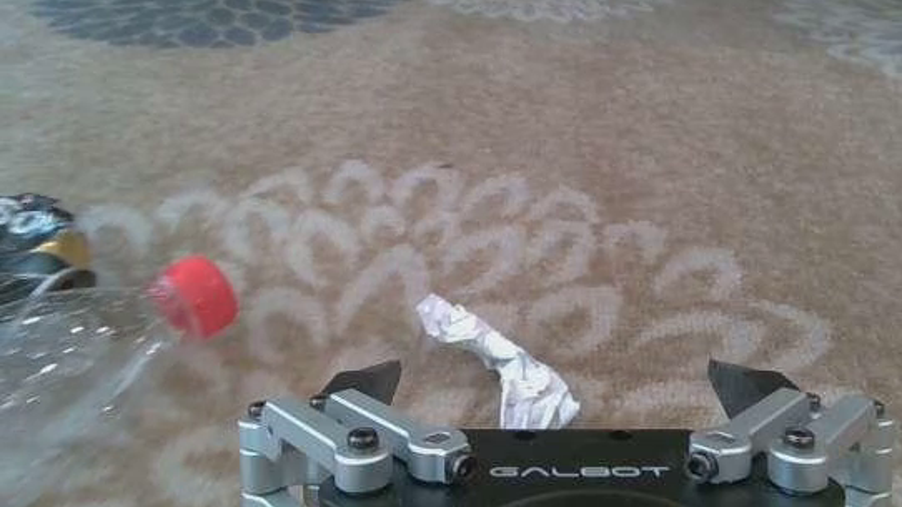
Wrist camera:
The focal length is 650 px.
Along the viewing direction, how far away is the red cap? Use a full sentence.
In this image, the depth of the red cap is roughly 250mm.
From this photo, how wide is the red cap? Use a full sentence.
A gripper closing on the red cap needs an opening of about 25mm.
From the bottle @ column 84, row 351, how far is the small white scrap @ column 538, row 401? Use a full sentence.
From the bottle @ column 84, row 351 to the small white scrap @ column 538, row 401 it is 186mm.
